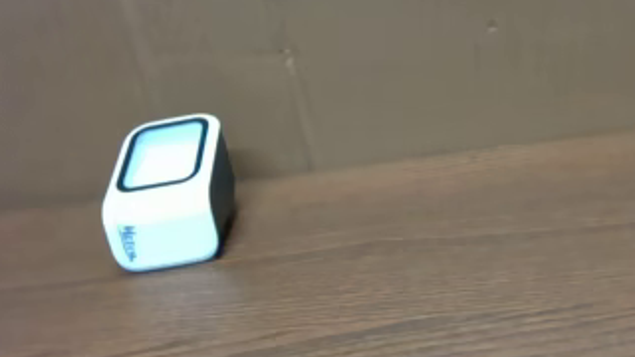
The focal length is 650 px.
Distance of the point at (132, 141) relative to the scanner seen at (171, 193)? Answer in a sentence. A string stretched from the scanner seen at (171, 193) to the point at (132, 141) would measure 9 centimeters.
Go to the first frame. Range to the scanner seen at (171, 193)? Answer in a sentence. The depth of the scanner seen at (171, 193) is 53 centimeters.
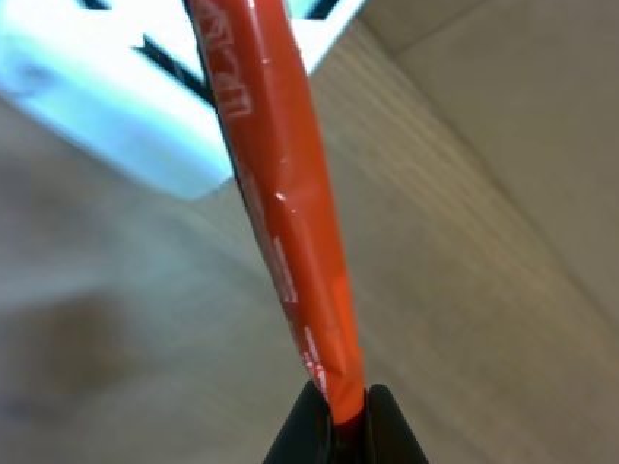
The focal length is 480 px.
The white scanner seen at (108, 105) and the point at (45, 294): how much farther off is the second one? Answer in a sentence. The distance from the camera to the point at (45, 294) exceeds that to the white scanner seen at (108, 105) by 3 centimeters.
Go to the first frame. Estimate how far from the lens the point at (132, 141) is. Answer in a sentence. The camera sees the point at (132, 141) at a depth of 59 centimeters.
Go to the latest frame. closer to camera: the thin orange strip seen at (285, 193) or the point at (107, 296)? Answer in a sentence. Comparing the thin orange strip seen at (285, 193) and the point at (107, 296), the smaller distance from the camera belongs to the thin orange strip seen at (285, 193).
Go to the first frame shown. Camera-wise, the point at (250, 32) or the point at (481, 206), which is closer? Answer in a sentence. Between the point at (250, 32) and the point at (481, 206), the one more in the foreground is the point at (481, 206).
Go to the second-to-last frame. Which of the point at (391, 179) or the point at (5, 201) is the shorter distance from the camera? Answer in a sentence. Of the point at (391, 179) and the point at (5, 201), the shallower in depth is the point at (391, 179).
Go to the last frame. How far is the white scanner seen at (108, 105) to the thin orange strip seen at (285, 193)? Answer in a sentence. The estimated distance from the thin orange strip seen at (285, 193) to the white scanner seen at (108, 105) is 12 centimeters.
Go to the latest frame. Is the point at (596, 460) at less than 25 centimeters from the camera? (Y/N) N.
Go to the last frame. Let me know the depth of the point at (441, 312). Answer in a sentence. Looking through the camera, the point at (441, 312) is about 30 centimeters away.
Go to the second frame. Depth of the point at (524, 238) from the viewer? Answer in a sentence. Relative to the camera, the point at (524, 238) sits at a depth of 34 centimeters.
